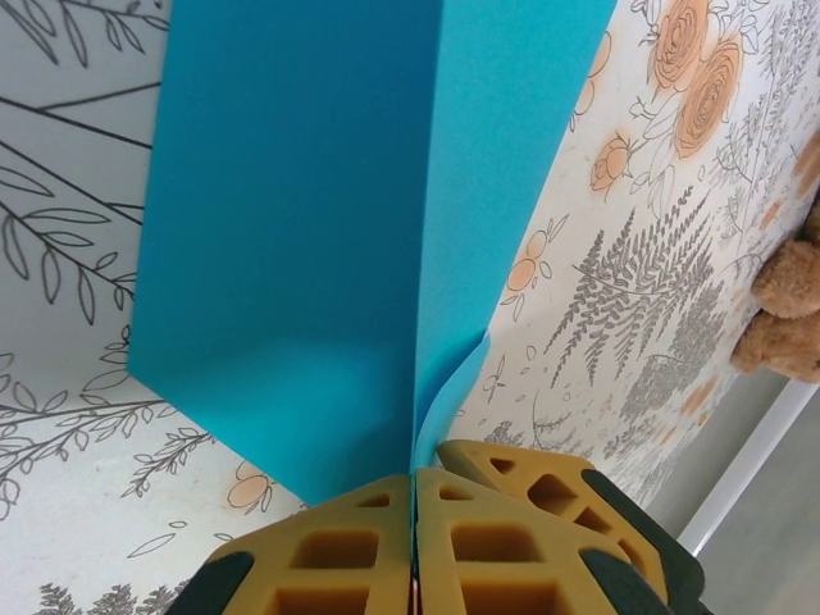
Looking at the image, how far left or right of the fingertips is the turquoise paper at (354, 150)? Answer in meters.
Left by 0.010 meters.

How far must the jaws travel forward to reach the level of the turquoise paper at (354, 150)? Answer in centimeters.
1.5 centimeters.

